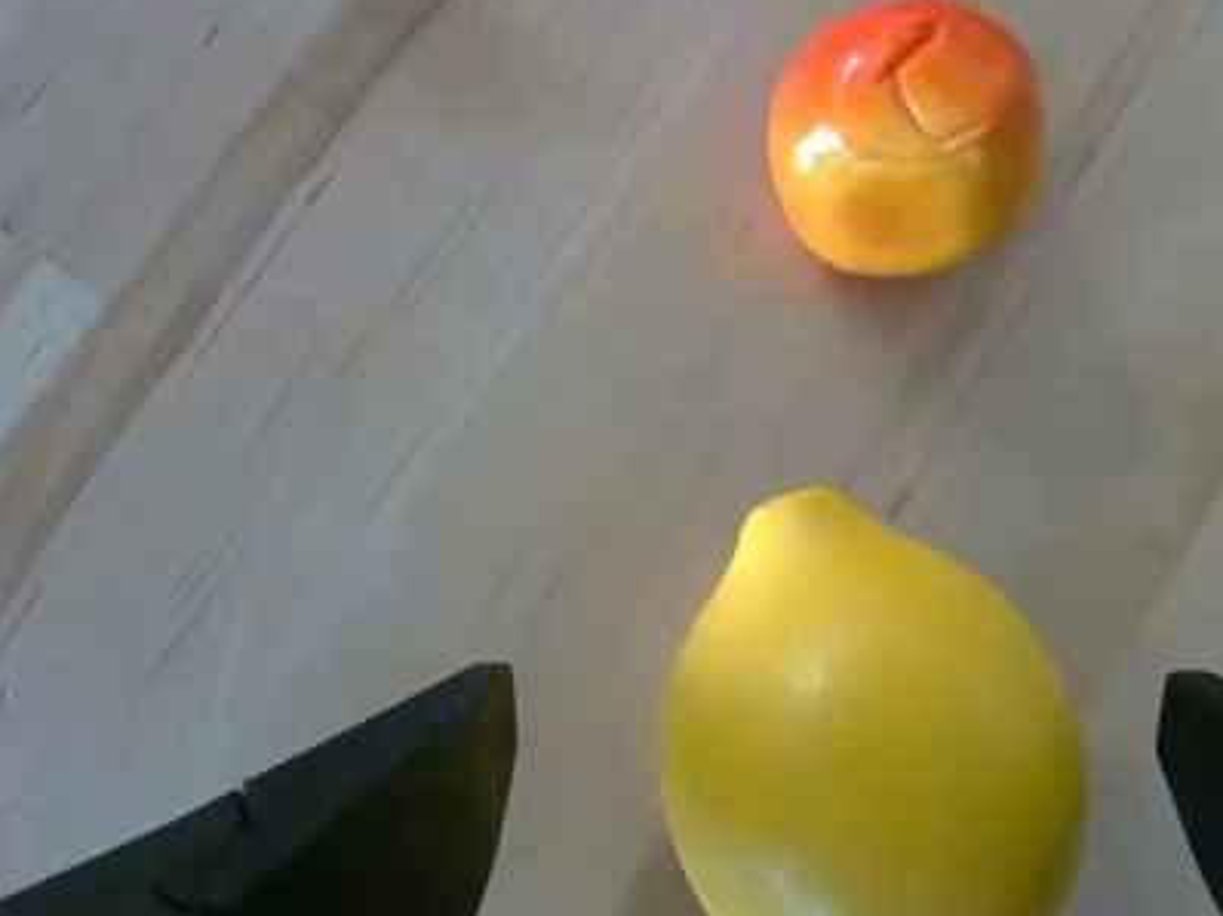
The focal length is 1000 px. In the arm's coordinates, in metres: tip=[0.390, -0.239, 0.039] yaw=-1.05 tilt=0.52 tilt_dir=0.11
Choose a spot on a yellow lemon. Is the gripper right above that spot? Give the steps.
Yellow lemon: pixel (874, 785)
Where the gripper would land: (832, 720)
Error right in the picture ≈ -0.002 m
Error up in the picture ≈ -0.005 m
Picture right, in the arm's axes = (cos(yaw), sin(yaw)) = (cos(-1.05), sin(-1.05)) = (0.498, -0.867)
Picture up, in the arm's axes = (-sin(yaw), cos(yaw)) = (0.867, 0.498)
Move = error right · picture right + error up · picture up = -0.002 · (0.498, -0.867) + (-0.005) · (0.867, 0.498) = (-0.005, -0.001) m
Goal = tip + move = (0.390, -0.239) + (-0.005, -0.001) = (0.385, -0.240) m
Length of the move = √((-0.005)² + (-0.001)²) = 0.005 m
Lined up (within 0.02 m)? 0.005 < 0.02, so yes
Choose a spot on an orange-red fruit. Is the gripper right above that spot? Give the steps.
Orange-red fruit: pixel (904, 133)
Where the gripper would land: (832, 720)
Error right in the picture ≈ 0.006 m
Error up in the picture ≈ 0.063 m
Picture right, in the arm's axes = (cos(yaw), sin(yaw)) = (cos(-1.05), sin(-1.05)) = (0.498, -0.867)
Picture up, in the arm's axes = (-sin(yaw), cos(yaw)) = (0.867, 0.498)
Move = error right · picture right + error up · picture up = 0.006 · (0.498, -0.867) + 0.063 · (0.867, 0.498) = (0.058, 0.026) m
Goal = tip + move = (0.390, -0.239) + (0.058, 0.026) = (0.448, -0.213) m
Length of the move = √(0.058² + 0.026²) = 0.064 m
Lined up (within 0.02 m)? 0.064 ≥ 0.02, so no
